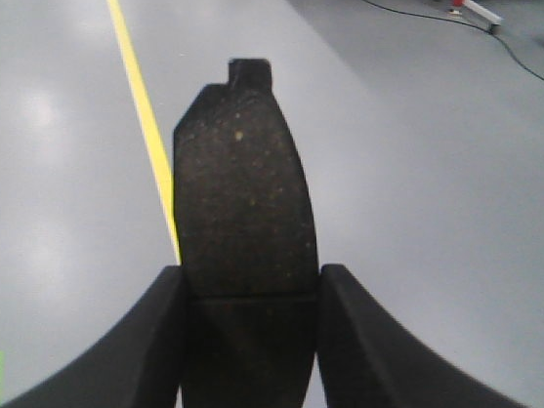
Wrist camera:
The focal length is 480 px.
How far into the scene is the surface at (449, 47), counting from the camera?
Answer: Looking through the camera, the surface at (449, 47) is about 254.4 cm away.
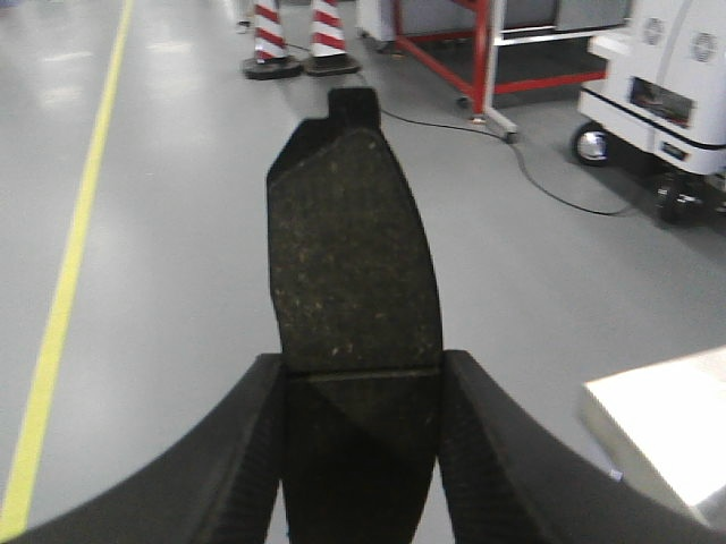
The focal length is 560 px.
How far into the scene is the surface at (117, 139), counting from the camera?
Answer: Looking through the camera, the surface at (117, 139) is about 283.3 cm away.
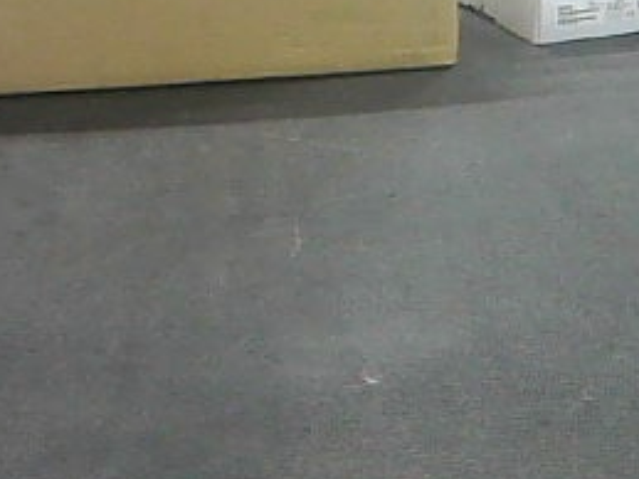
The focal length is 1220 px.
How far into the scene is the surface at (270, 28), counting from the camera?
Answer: Looking through the camera, the surface at (270, 28) is about 102.9 cm away.
